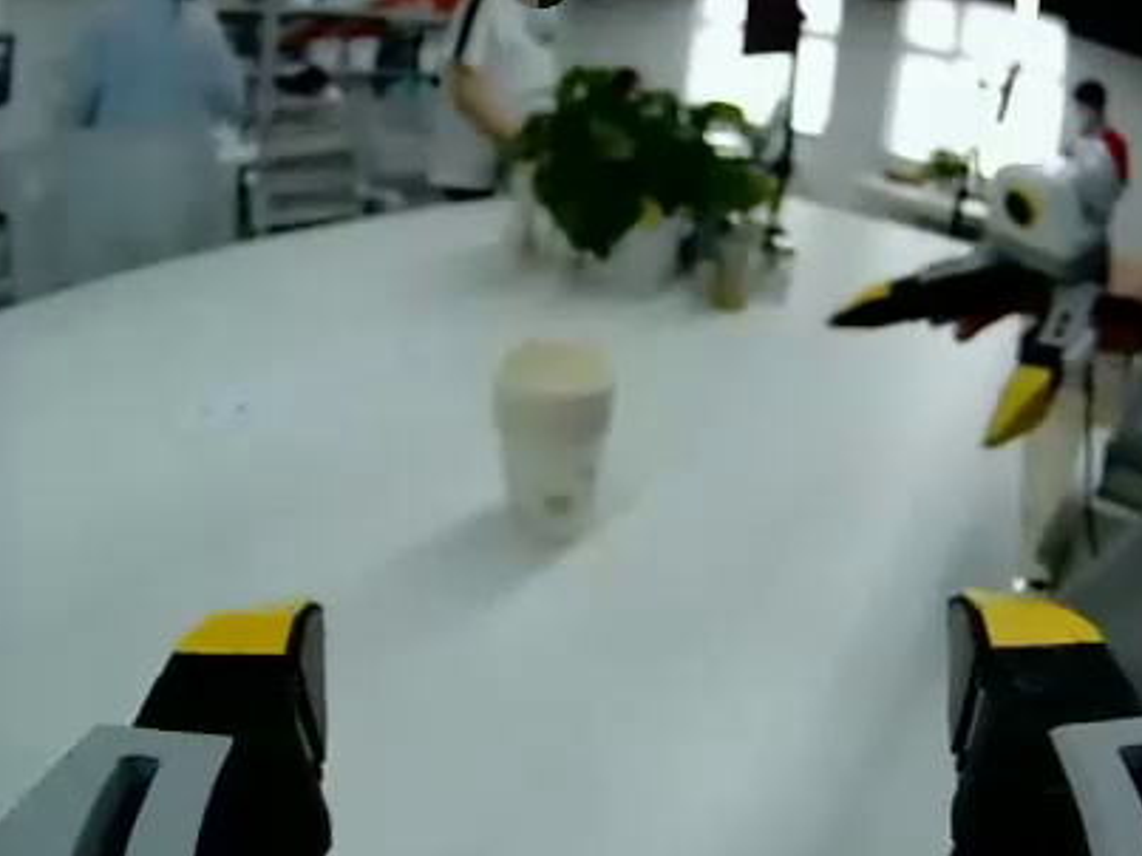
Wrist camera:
Prompt: Can you estimate how wide the pale paper cup at (551, 429) actually is? Use millimetres. Answer in a sentence.
Response: The pale paper cup at (551, 429) has a width of 60 mm.

Prompt: What's the distance from my viewpoint to the white table at (230, 505)? Use millimetres. Answer in a sentence.
Response: The white table at (230, 505) has a depth from the camera of 343 mm.

Prompt: Estimate the camera's range to the potted plant at (641, 168). Use millimetres. Answer in a sentence.
Response: The z-distance from the camera to the potted plant at (641, 168) is 725 mm.

Prompt: Can you estimate how long the pale paper cup at (551, 429) is? Use millimetres. Answer in a sentence.
Response: The estimate for the length of the pale paper cup at (551, 429) is 125 mm.

Prompt: Give me the depth of the pale paper cup at (551, 429). Use millimetres. Answer in a sentence.
Response: The range from the camera to the pale paper cup at (551, 429) is 327 mm.

